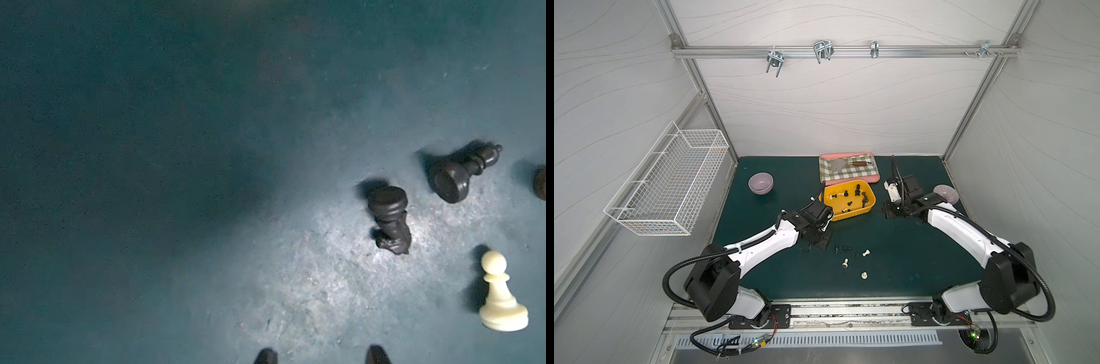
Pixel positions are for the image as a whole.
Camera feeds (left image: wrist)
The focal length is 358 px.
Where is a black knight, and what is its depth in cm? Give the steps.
Pixel: (390, 219)
Edges: (385, 184), (392, 252)
Size in the image = sqrt((392 - 385)^2 + (252 - 184)^2) = 68 px
Physical size: about 2.9 cm
Depth = focal length * physical size / size in the image = 358 * 2.9 / 68 = 15.3 cm
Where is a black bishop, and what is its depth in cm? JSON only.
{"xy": [460, 172], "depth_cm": 15.4}
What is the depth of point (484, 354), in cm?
18.4
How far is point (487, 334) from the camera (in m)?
0.18
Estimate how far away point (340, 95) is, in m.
0.16
